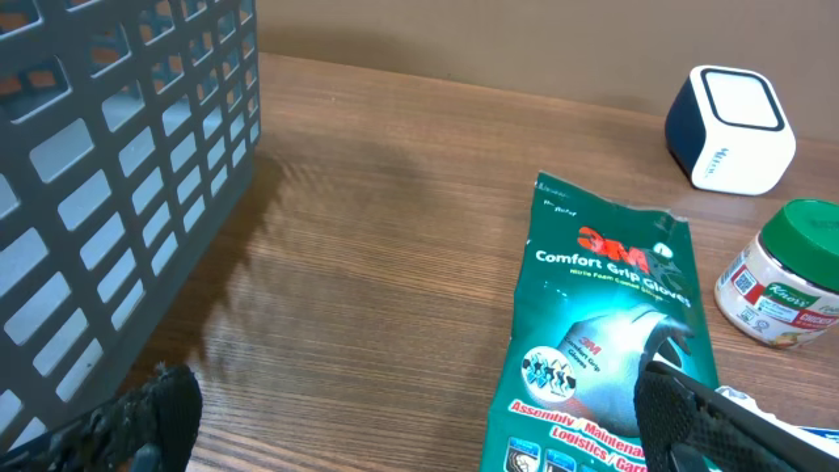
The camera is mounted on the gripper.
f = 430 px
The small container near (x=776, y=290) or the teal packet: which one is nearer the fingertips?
The teal packet
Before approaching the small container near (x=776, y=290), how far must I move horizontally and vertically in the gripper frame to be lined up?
Right: 23.2 cm, down: 7.9 cm
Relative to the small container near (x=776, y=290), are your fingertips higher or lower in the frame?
Lower
